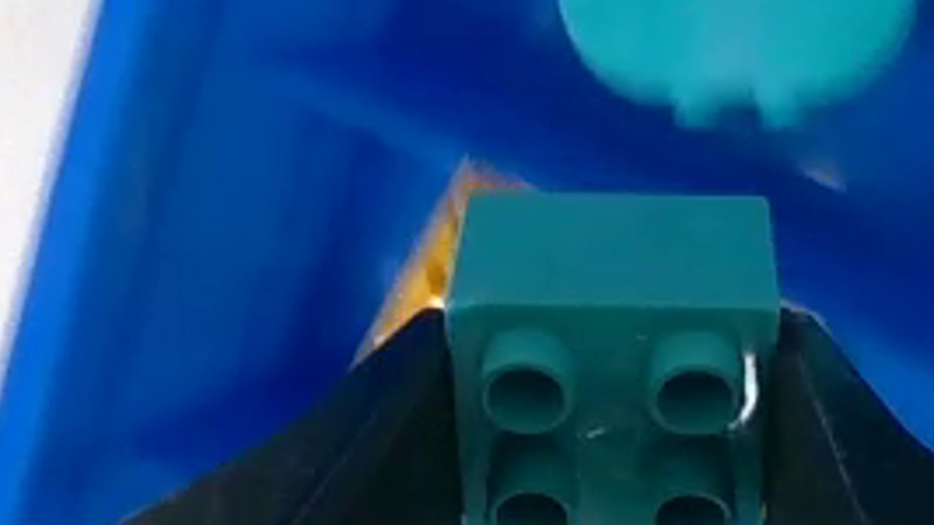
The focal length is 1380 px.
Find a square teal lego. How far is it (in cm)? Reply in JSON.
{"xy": [610, 365], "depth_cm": 13.0}
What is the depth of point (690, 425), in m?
0.128
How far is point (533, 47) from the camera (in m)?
0.285
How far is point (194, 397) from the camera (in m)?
0.275
